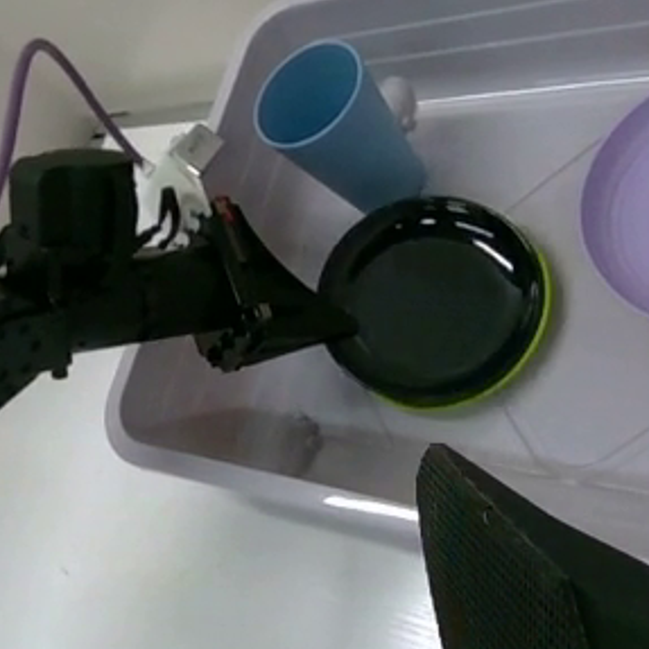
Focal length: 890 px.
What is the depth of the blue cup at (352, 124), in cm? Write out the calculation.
Actual size ~ 7.7 cm
Edge pixels: (294, 159), (387, 105)
Size in pixels = sqrt((387 - 294)**2 + (159 - 105)**2) = 108 px
Depth = focal length * actual size / size in pixels = 890 * 7.7 / 108 = 63.5 cm
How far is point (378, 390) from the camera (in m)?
0.603
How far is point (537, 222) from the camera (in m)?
0.618
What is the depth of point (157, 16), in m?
0.799
